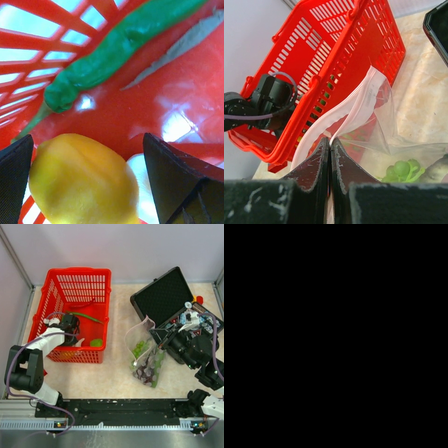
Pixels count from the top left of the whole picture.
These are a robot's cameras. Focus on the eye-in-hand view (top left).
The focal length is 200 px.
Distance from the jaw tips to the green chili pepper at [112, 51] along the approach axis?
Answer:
4.1 cm in the pointing direction.
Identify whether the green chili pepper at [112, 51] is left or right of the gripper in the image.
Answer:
Right, judging by the image.
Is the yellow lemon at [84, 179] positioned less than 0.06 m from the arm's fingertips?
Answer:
yes
